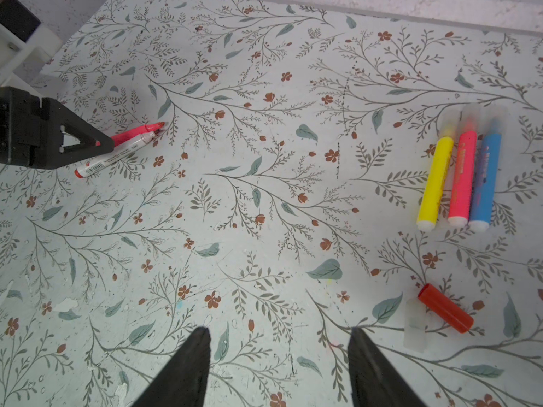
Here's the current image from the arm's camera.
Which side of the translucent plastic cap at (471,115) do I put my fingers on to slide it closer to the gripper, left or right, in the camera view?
right

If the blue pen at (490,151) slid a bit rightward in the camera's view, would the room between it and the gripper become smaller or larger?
larger

